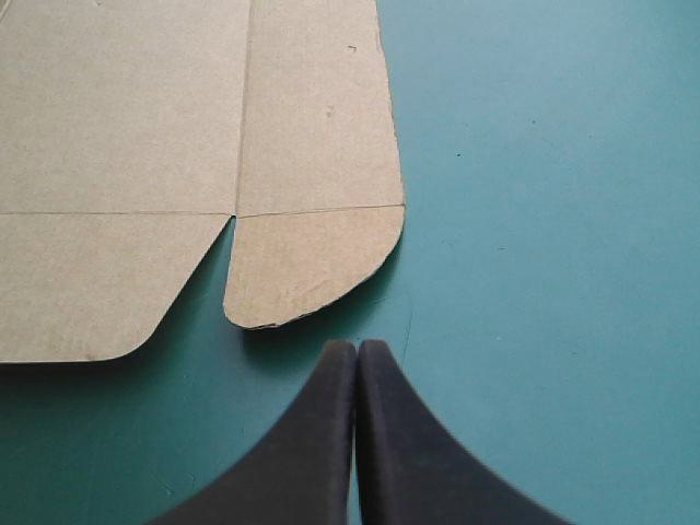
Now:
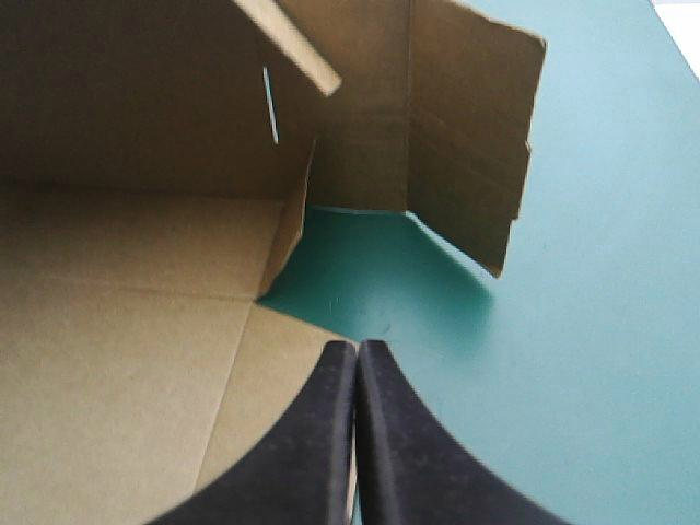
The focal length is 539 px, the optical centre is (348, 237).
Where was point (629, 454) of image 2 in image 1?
[647, 346]
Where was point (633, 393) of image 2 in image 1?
[647, 275]
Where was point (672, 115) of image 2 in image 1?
out of view
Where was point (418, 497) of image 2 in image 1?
on the gripper
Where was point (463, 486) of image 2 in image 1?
on the gripper
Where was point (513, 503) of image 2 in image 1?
on the gripper
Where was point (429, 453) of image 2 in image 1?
on the gripper
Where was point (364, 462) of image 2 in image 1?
on the gripper
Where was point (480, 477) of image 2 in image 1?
on the gripper
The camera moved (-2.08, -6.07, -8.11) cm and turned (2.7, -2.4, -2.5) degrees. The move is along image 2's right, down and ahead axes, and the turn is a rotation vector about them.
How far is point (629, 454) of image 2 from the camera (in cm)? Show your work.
Same point in image 1: (647, 346)
Lens distortion: small
Corrected for the turn = (647, 346) rotated by (-2.7, 2.4, 2.5) degrees = (675, 390)
Parallax in y = 390 - 454 = -64 px
Pixels from centre = 390 - 237 = 153 px
Depth = (focal length * move down - pixels from centre * move ahead) / parallax = (539 * (-6.07) - 153 * (-8.11)) / (-64) = (-3271.73 - (-1240.83)) / (-64) = -2030.9 / (-64) = 31.7 cm
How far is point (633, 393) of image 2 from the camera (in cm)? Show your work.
Same point in image 1: (647, 275)
Lens distortion: small
Corrected for the turn = (647, 275) rotated by (-2.7, 2.4, 2.5) degrees = (676, 316)
Parallax in y = 316 - 393 = -77 px
Pixels from centre = 316 - 237 = 79 px
Depth = (focal length * move down - pixels from centre * move ahead) / parallax = (539 * (-6.07) - 79 * (-8.11)) / (-77) = (-3271.73 - (-640.69)) / (-77) = -2631.04 / (-77) = 34.2 cm
